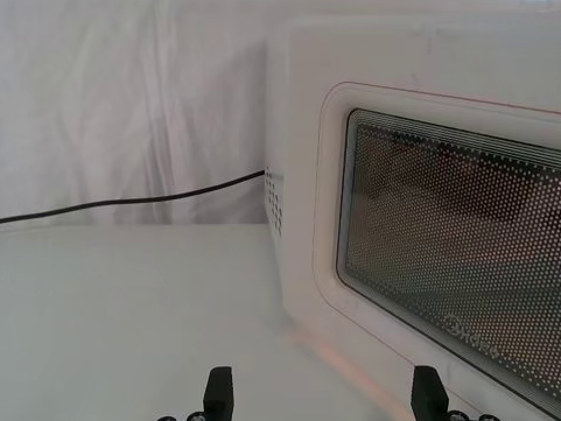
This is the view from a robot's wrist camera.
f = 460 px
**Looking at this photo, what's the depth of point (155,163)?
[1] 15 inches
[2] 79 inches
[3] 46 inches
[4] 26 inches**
[4] 26 inches

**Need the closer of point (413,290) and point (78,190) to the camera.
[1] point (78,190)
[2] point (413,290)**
[2] point (413,290)

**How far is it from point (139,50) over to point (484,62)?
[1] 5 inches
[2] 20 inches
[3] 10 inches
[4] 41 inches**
[2] 20 inches

